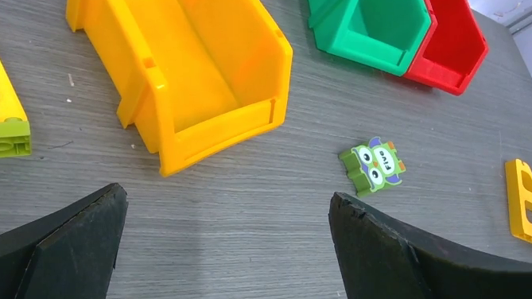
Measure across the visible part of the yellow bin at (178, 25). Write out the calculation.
Physical span ~ 12.6 cm
Edge pixels: (112, 78), (259, 0)
Apparent span = sqrt((259 - 112)**2 + (78 - 0)**2) = 166 px
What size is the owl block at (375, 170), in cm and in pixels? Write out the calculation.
Physical span ~ 4.8 cm
Edge pixels: (364, 145), (384, 189)
Apparent span = sqrt((384 - 364)**2 + (189 - 145)**2) = 48 px
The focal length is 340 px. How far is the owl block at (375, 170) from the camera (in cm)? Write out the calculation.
Distance from the camera = focal length * physical span / apparent span = 340 * 4.8 / 48 = 34.0 cm
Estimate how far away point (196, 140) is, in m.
0.237
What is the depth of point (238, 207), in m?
0.280
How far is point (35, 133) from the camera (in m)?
0.230
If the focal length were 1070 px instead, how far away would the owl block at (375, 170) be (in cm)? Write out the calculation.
Distance from the camera = focal length * physical span / apparent span = 1070 * 4.8 / 48 = 107.0 cm
